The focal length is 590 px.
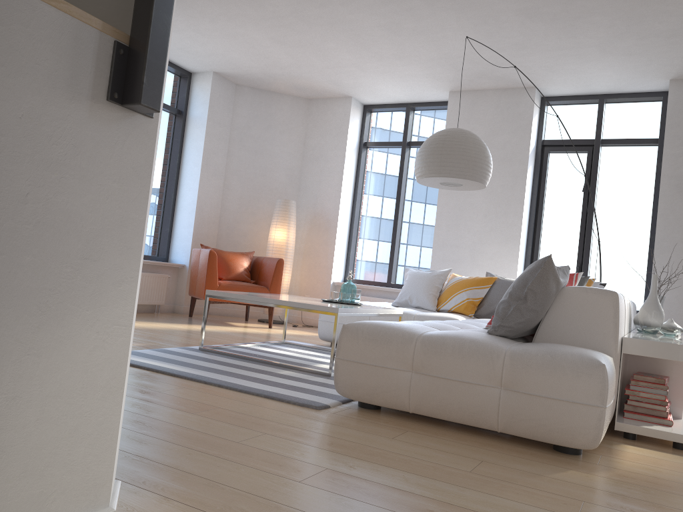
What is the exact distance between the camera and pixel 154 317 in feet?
20.8

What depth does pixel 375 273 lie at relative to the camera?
778 centimetres

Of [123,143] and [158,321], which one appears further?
[158,321]

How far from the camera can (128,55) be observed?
1168 millimetres

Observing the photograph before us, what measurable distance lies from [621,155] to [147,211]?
6.38 metres

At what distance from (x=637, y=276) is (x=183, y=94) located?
5707 millimetres

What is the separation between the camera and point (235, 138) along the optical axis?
302 inches

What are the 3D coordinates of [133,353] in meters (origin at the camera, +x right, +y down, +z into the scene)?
(-1.32, 0.62, 3.76)

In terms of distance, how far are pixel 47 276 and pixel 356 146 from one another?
700 centimetres

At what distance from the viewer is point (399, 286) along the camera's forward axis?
24.5ft

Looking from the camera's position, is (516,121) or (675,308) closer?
(675,308)

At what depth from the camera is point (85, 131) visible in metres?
1.10

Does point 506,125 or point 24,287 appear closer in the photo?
point 24,287

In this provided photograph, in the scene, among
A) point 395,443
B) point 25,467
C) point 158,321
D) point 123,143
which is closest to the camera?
point 25,467

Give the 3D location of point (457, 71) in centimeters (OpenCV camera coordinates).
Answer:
(124, -199, 636)

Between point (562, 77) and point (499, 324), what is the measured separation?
4287 millimetres

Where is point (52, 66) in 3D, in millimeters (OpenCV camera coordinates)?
(-506, -332, 1034)

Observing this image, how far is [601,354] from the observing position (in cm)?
266

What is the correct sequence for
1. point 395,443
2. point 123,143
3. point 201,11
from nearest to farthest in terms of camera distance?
point 123,143 < point 395,443 < point 201,11

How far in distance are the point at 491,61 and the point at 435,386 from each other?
432 centimetres

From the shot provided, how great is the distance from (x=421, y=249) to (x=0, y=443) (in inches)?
264

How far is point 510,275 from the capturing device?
6506mm

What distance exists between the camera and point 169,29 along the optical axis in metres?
1.19
